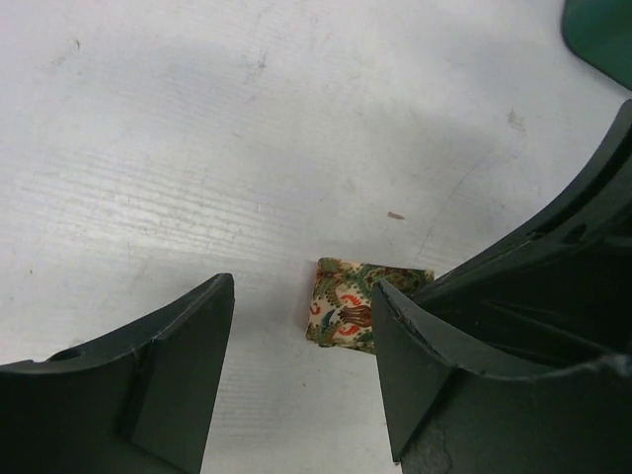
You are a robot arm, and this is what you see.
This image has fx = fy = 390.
> Estimate the camera's range to the spot at pixel (354, 438). Use cm.
23.7
> Estimate the camera's range to the spot at pixel (73, 357). Use cm.
7.1
> Estimate the camera's range to the spot at pixel (293, 436). Use cm.
22.5
> Estimate the camera's range to the spot at pixel (332, 177). Use cm.
24.0
> Estimate the camera's range to the spot at pixel (38, 215). Use cm.
18.8
> Estimate the camera's range to the spot at pixel (495, 260). Use cm.
15.4
> Guess how far the spot at pixel (204, 60) is from the lens. Use cm.
21.8
